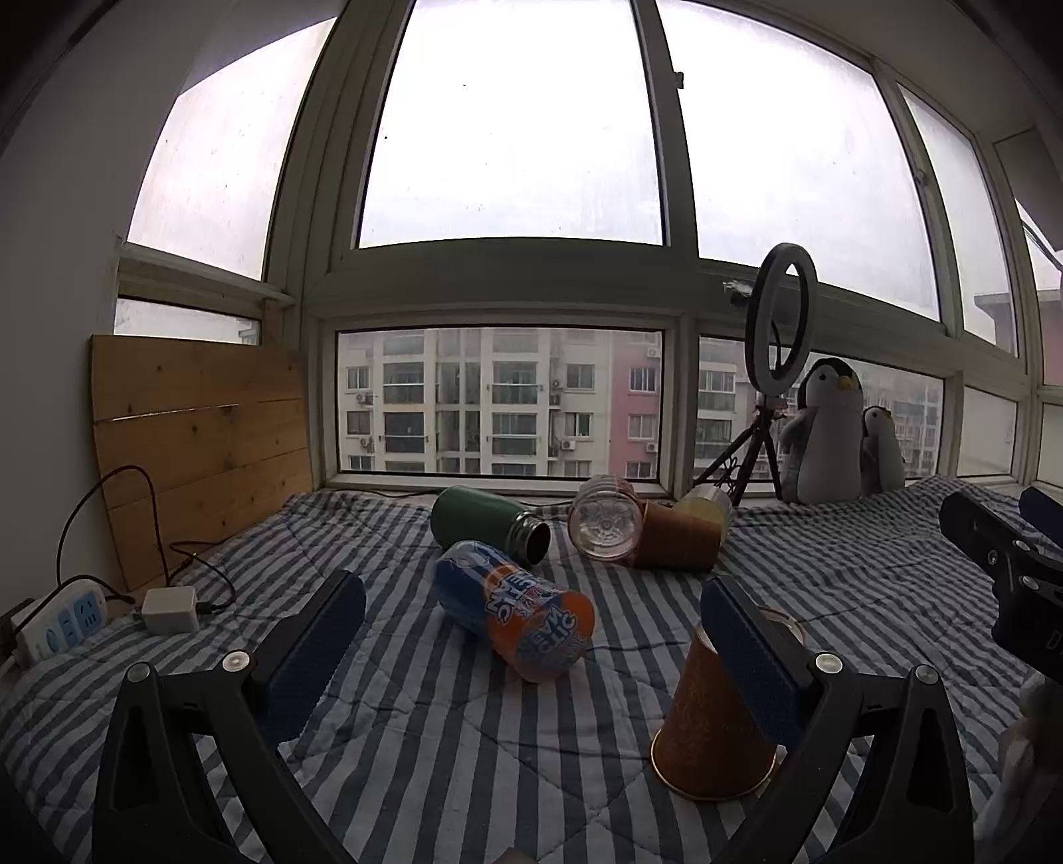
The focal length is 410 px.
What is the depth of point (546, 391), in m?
0.745
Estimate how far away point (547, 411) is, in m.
0.751
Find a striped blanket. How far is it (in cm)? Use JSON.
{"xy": [412, 718], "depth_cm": 19.5}
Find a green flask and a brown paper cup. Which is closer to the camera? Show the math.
Green flask: pixel (489, 526), depth ~ 41.4 cm
Brown paper cup: pixel (705, 738), depth ~ 13.8 cm
Comparison: 13.8 < 41.4
Closer to the camera: brown paper cup
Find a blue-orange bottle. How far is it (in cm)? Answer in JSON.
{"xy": [515, 619], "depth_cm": 23.0}
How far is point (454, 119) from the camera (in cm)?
62.4
